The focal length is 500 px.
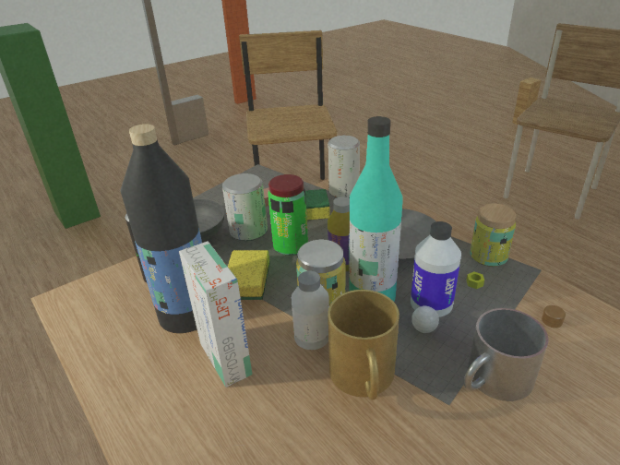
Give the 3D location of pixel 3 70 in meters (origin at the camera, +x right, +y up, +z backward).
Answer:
(-1.347, 0.712, -2.252)

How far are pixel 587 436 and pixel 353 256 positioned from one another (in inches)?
14.81

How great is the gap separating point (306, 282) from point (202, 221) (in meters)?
0.41

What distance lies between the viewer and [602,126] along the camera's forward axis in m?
2.39

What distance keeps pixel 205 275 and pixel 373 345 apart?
219mm

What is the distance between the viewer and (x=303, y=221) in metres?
0.88

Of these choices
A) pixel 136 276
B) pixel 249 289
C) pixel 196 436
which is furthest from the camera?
pixel 136 276

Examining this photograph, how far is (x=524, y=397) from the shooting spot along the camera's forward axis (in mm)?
638

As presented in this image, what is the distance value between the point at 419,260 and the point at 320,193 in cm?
35.5

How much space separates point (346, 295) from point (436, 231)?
0.16m

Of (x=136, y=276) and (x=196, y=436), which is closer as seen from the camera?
(x=196, y=436)

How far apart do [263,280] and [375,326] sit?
21.9cm

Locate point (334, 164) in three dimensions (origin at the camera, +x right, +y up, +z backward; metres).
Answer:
(0.051, 0.140, -1.033)

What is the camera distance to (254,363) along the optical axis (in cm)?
71.1

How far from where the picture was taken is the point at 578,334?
0.73m

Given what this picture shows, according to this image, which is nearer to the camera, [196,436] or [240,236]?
[196,436]

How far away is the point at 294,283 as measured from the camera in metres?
0.85

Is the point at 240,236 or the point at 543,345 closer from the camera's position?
the point at 543,345

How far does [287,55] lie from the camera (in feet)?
8.52

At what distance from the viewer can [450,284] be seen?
2.415ft

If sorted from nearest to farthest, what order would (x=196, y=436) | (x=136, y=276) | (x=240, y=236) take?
(x=196, y=436) → (x=136, y=276) → (x=240, y=236)

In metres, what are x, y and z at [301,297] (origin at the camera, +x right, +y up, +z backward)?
(-0.012, -0.089, -0.683)

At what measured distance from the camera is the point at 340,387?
0.66 m
